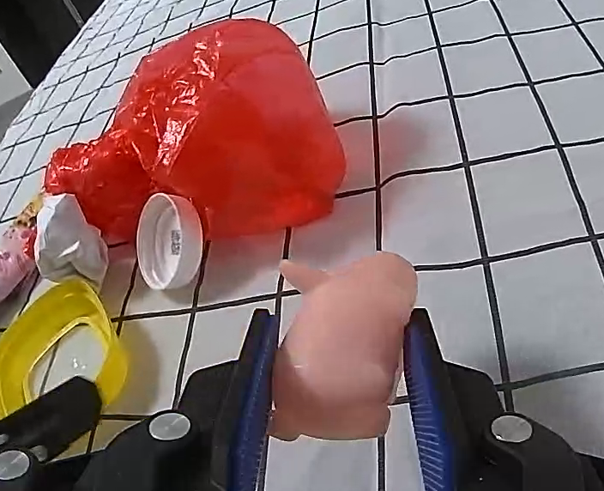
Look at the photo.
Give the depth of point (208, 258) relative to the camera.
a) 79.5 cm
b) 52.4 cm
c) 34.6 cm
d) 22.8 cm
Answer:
d
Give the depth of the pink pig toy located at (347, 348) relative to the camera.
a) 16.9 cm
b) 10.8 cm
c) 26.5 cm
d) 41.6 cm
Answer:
b
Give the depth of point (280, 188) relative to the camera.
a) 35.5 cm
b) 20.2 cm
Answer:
b
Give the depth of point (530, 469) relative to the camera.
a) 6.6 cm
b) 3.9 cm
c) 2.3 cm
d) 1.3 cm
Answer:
a
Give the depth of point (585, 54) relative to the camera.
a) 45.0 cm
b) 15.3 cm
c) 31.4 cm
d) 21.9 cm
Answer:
d
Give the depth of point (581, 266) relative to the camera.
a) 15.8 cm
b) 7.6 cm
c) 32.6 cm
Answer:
a
